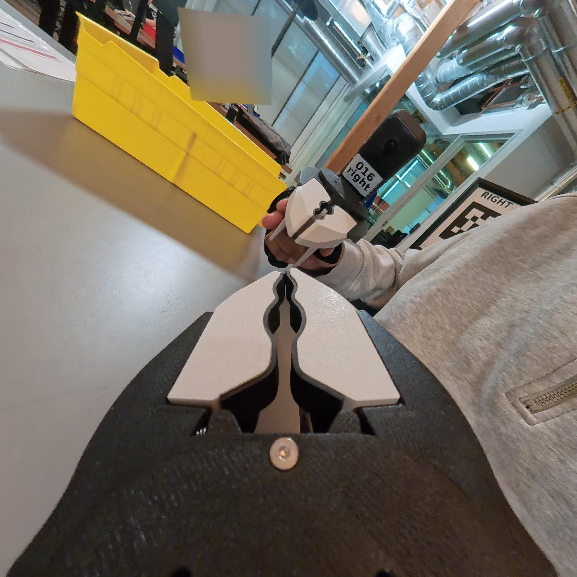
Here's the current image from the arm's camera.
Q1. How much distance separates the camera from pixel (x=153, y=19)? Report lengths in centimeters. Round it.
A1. 294 cm

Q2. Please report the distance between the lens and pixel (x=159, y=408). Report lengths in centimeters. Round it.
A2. 6 cm

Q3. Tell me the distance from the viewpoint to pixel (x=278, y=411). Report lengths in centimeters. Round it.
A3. 19 cm

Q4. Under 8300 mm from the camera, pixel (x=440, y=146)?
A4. yes

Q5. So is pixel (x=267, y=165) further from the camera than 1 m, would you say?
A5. no

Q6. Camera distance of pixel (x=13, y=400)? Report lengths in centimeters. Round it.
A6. 10 cm

